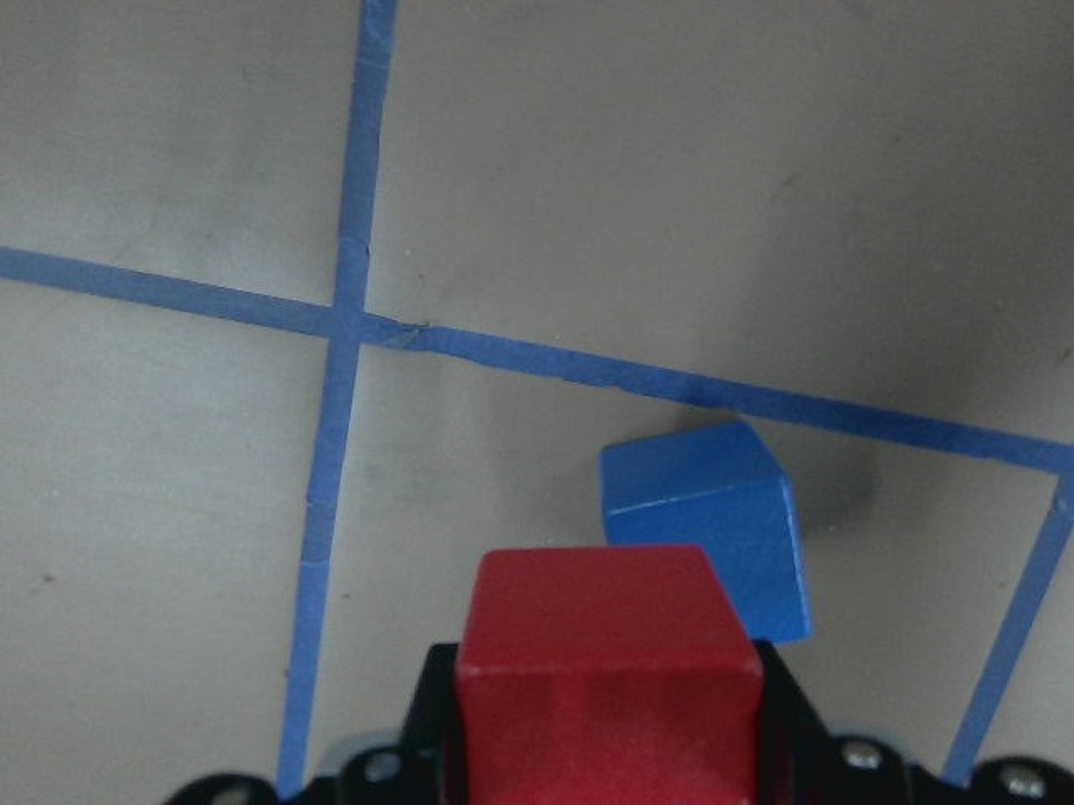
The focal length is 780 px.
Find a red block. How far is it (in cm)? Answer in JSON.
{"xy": [609, 666], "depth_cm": 12.4}
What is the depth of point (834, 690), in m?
0.27
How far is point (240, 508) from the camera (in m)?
0.26
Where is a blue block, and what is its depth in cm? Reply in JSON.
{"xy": [707, 487], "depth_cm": 20.5}
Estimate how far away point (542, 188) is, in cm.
22.8
